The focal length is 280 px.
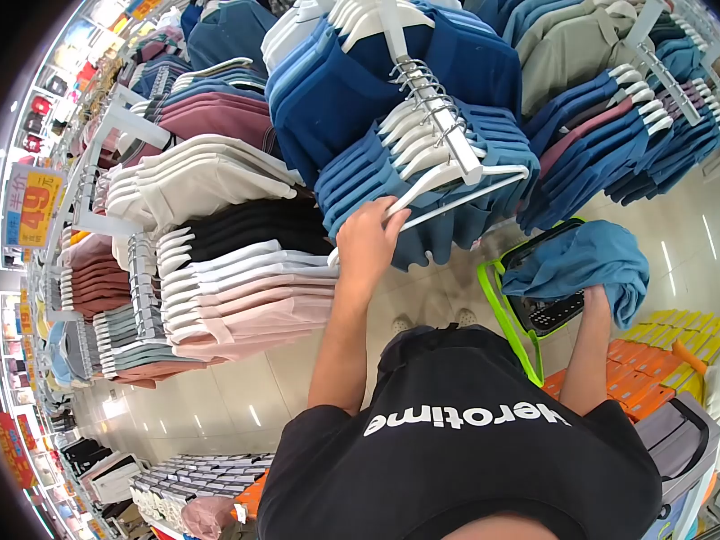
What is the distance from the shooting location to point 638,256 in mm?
276

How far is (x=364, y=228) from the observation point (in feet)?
1.174

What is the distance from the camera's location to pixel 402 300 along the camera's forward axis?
150.8 cm

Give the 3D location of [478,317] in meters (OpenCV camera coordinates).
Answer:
(0.634, 0.254, 1.366)

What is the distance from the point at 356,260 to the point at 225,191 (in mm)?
353

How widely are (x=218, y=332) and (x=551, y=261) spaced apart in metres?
0.722

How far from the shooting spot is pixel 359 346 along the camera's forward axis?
0.379 m

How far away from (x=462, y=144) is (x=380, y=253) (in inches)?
6.70

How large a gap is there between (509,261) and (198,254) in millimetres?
1050

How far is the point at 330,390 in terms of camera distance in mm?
374

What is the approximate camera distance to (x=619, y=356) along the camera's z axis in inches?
36.14

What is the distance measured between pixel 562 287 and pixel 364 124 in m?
0.511

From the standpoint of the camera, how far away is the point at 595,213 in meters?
1.244

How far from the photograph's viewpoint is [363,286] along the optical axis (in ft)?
1.166

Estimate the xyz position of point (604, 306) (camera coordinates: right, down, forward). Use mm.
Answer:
(400, 54, 317)

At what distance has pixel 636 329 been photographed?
1.012 m

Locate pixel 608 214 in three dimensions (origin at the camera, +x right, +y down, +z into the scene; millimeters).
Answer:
(1552, -394, 1187)
